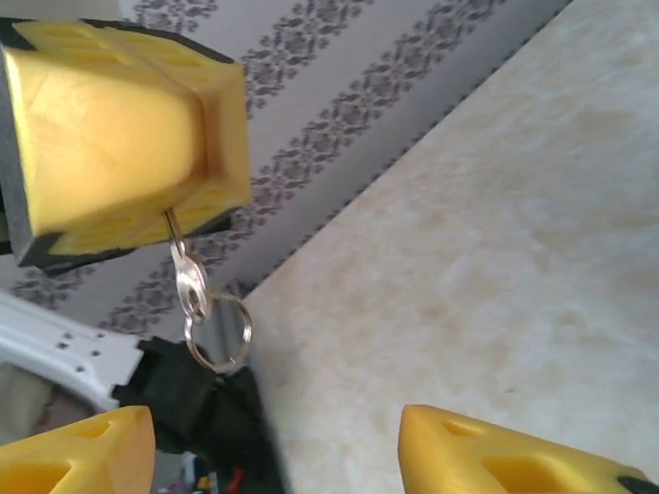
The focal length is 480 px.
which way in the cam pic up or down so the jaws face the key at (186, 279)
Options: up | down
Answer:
up
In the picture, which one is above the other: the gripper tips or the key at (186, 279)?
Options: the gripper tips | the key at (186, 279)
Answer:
the key at (186, 279)
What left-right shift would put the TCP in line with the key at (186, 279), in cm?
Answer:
left 1.8cm
